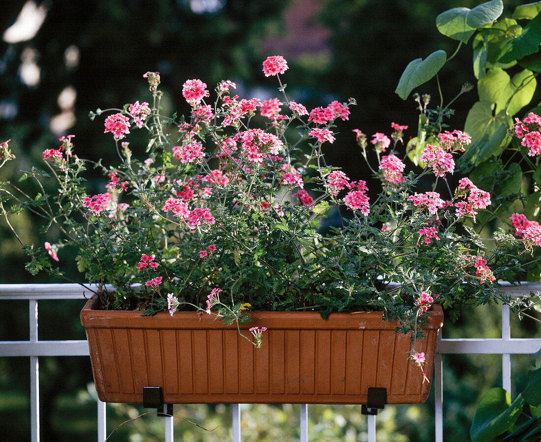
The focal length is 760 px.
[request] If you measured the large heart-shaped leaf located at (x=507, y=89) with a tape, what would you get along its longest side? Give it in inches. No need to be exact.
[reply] roughly 4 in
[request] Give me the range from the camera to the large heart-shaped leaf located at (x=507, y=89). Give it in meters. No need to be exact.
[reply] roughly 1.48 m
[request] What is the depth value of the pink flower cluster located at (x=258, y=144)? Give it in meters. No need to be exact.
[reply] roughly 1.15 m
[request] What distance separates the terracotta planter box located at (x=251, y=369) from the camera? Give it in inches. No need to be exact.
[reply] roughly 49 in
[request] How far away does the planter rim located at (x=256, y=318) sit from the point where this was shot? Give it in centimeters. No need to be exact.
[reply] roughly 121 cm
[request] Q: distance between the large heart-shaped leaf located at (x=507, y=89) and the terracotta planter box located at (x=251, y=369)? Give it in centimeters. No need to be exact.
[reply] roughly 74 cm
